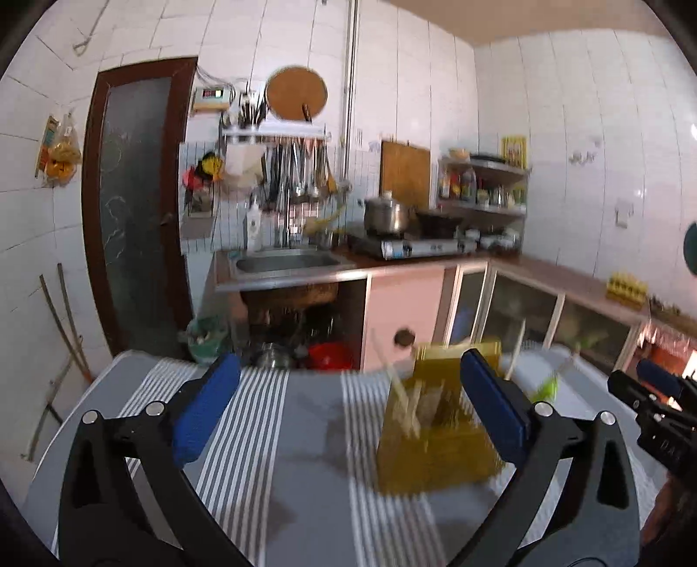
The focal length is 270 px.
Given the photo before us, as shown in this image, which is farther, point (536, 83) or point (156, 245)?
point (536, 83)

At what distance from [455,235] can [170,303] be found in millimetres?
1781

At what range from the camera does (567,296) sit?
1080mm

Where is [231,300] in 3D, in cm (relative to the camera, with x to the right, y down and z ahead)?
(-44.3, 8.6, 95.0)

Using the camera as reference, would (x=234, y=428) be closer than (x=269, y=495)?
No

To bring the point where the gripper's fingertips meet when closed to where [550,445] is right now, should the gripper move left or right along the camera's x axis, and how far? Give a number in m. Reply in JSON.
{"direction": "right", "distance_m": 0.056}

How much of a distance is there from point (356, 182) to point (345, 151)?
0.21 m

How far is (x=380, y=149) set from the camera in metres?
1.62

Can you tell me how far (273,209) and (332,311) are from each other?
2.097ft

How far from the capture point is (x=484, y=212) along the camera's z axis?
2.03 metres

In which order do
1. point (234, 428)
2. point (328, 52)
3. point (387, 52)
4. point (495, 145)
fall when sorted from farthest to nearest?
point (495, 145)
point (387, 52)
point (328, 52)
point (234, 428)

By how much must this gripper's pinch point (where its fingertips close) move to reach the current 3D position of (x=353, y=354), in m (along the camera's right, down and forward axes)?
(0.028, 0.356, 1.206)

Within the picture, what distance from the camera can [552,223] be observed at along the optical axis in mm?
1551

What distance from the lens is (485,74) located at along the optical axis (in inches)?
67.83

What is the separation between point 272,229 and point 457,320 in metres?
1.23

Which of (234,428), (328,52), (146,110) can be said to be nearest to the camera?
(234,428)

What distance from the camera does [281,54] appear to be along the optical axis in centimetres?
113.8

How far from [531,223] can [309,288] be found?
1764mm

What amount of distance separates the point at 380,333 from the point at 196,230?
3.688 feet

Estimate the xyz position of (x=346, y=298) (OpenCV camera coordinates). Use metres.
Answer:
(-0.008, 0.103, 1.321)

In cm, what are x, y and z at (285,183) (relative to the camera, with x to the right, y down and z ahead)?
(-32.7, -49.7, 133.3)

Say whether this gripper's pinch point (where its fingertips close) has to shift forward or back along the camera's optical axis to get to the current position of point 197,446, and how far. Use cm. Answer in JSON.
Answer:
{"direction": "back", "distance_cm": 6.5}

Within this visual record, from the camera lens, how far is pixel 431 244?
1362 mm

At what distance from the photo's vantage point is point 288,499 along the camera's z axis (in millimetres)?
220

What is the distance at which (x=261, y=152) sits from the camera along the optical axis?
1.19 meters

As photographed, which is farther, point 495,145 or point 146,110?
point 495,145

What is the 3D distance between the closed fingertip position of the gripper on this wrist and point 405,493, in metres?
0.24
